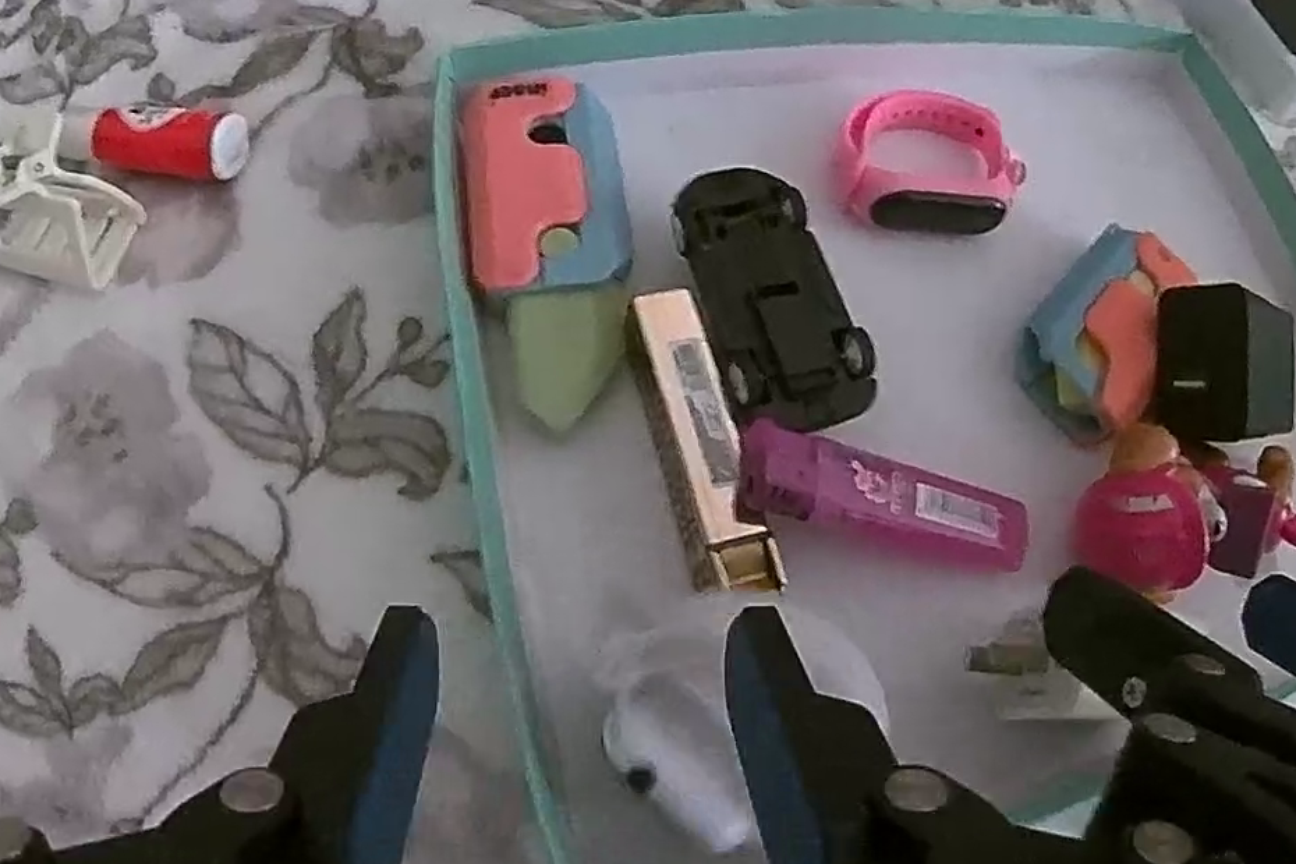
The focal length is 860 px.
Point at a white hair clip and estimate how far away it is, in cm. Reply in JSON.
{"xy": [46, 208], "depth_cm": 21.3}
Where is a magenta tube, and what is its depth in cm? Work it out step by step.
Location: (880, 496)
Endpoints: (868, 546), (894, 459)
Apparent size = √((894 − 868)² + (546 − 459)²) = 91 px
Real size ≈ 2.1 cm
Depth = focal length × real size / apparent size = 860 × 2.1 / 91 = 19.8 cm
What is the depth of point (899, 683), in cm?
19.4
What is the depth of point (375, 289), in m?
0.237
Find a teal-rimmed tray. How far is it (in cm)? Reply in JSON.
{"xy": [471, 347], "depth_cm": 20.2}
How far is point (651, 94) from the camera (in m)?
0.258
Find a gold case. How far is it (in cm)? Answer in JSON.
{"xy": [701, 461], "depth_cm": 19.3}
